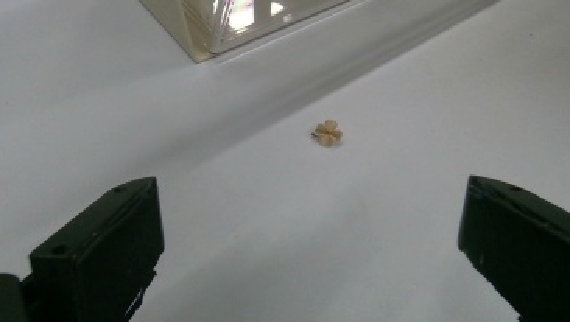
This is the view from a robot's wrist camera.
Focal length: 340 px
(1) So is point x=552, y=296 further from the camera than 0.09 meters, would you say? (Y/N)
Solution: N
(2) For this image, determine the depth of point x=97, y=185. Give it in m. Just the number.
Solution: 0.148
(3) Is point x=528, y=257 more than 0.1 meters from where the picture was taken? (Y/N)
Solution: N
(4) What's the straight distance from point x=338, y=241 over to point x=94, y=81 (m)? Just the number.
Solution: 0.157
(5) Camera distance of point x=338, y=241 (m)? Just the number.
Solution: 0.139
(6) Depth to point x=94, y=81, please. Give it in m. Just the number.
Solution: 0.185
(7) Estimate depth: point x=424, y=238. Give it in m. Just the number.
Solution: 0.141
